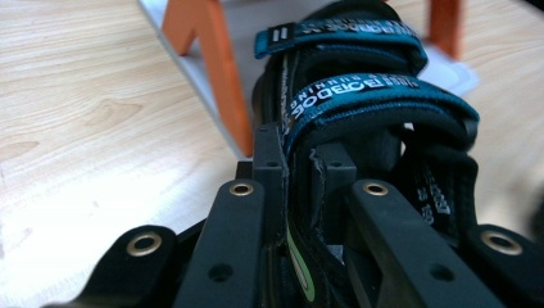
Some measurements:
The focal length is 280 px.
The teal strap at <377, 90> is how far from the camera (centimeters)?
10.0 centimeters.
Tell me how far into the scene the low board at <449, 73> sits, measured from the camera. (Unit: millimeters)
262 millimeters.
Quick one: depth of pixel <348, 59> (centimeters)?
13.4 centimeters.
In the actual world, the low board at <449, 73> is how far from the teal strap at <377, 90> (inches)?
8.5 inches.
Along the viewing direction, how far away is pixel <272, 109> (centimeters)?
13.5 centimeters.
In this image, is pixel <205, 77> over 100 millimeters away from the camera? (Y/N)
Y.
